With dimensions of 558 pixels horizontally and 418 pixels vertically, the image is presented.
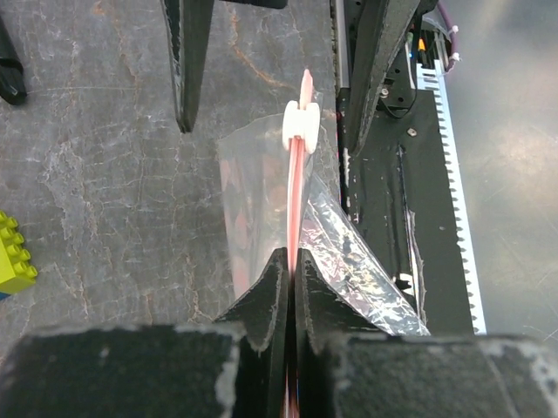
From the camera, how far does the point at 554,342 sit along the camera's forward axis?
1.113 ft

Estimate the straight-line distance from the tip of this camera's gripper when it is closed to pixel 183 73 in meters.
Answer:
0.085

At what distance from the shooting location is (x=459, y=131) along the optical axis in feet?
1.362

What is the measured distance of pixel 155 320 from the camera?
1.036 feet

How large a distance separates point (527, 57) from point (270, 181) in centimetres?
38.5

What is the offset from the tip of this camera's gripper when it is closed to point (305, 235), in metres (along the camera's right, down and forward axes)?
(0.020, 0.006, 0.206)

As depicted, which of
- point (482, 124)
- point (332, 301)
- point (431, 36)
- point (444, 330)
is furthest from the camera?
point (431, 36)

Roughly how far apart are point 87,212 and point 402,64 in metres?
0.369

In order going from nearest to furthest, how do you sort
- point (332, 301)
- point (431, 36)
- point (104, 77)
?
point (332, 301), point (104, 77), point (431, 36)

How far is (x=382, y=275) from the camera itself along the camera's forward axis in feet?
1.141

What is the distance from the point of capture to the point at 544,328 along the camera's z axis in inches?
13.52

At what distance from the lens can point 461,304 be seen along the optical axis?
343 millimetres

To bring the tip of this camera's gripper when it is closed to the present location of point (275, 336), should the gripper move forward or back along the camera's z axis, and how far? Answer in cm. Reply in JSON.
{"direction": "back", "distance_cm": 8.1}

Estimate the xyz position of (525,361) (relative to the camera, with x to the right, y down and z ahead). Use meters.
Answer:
(0.021, 0.013, 0.031)

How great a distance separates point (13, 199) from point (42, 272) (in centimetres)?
7.3

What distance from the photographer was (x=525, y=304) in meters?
0.350

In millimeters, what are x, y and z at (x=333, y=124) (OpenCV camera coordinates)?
(59, -90, 403)

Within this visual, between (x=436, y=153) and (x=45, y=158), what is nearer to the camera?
(x=45, y=158)

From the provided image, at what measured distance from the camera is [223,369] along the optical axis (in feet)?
0.106

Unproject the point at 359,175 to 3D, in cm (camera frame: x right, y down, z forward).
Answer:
(8.3, -3.4, 38.3)

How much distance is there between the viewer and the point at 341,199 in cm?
37.7

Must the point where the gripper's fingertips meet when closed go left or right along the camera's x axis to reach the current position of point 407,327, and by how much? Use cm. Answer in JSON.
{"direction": "right", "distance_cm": 11.0}

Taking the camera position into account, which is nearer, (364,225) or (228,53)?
(364,225)

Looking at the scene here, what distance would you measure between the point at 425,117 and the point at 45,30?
419mm

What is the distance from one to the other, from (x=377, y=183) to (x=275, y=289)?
0.305 m

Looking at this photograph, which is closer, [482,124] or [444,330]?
[444,330]

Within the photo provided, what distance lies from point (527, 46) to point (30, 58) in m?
0.589
